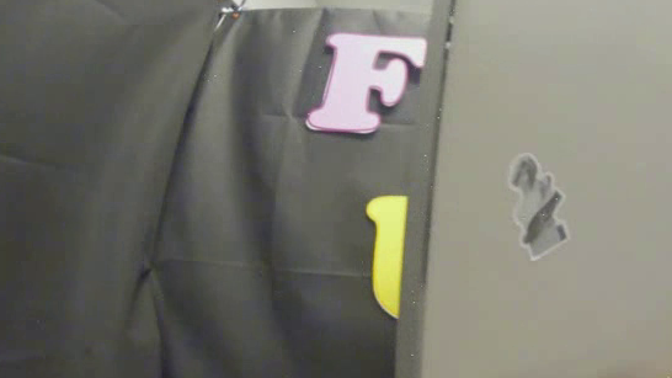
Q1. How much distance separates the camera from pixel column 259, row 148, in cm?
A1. Estimated at 101.0 cm.

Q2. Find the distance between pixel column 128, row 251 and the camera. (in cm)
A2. 82.8 cm, roughly.

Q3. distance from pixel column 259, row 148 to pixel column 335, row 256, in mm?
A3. Estimated: 371 mm.

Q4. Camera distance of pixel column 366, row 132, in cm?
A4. 99.9 cm.

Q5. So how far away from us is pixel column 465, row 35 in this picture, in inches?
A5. Approximately 12.1 in.

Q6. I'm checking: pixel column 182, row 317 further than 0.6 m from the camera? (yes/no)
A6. Yes

